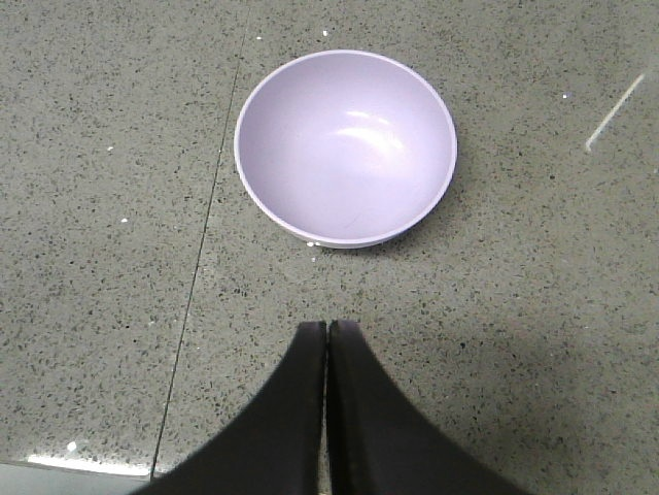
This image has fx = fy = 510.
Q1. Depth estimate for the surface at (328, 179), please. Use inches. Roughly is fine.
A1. Approximately 14 in.

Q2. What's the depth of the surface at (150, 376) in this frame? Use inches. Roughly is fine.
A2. 12 in, roughly.

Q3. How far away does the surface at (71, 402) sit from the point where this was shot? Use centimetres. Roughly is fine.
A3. Estimated at 31 cm.

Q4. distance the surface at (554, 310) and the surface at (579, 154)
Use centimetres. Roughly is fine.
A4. Just about 12 cm.

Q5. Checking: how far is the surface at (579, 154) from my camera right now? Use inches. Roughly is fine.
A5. Looks like 15 in.

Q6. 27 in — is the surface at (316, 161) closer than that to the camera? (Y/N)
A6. Y

